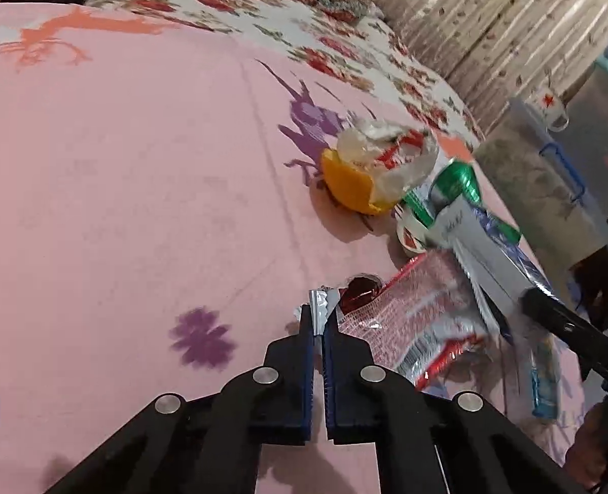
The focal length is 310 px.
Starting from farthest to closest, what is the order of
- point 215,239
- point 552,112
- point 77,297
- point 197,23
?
point 552,112, point 197,23, point 215,239, point 77,297

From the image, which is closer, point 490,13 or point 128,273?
point 128,273

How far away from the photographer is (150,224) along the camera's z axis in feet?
0.440

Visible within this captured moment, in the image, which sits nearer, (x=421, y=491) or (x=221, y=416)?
(x=421, y=491)

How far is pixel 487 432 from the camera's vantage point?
52 millimetres

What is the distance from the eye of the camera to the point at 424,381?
0.124 metres

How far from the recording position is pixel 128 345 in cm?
10.1

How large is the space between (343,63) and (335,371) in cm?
83.9

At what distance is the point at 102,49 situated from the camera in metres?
0.188

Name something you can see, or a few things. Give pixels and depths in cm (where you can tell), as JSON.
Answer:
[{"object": "pink bedsheet", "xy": [97, 184], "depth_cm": 12.8}, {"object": "crumpled clear wrapper", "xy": [376, 169]}]

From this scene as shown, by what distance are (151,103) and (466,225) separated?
0.791 ft

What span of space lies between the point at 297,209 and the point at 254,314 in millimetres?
80

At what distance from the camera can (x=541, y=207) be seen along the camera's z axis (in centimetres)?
60.2

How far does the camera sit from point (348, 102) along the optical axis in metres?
0.375

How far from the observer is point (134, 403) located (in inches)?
3.55

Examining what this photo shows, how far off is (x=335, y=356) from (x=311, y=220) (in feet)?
0.377

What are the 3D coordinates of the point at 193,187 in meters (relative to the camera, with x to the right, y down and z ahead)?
(-0.060, -0.032, 0.160)

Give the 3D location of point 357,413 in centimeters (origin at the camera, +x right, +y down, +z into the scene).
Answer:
(1.3, 4.1, 6.8)
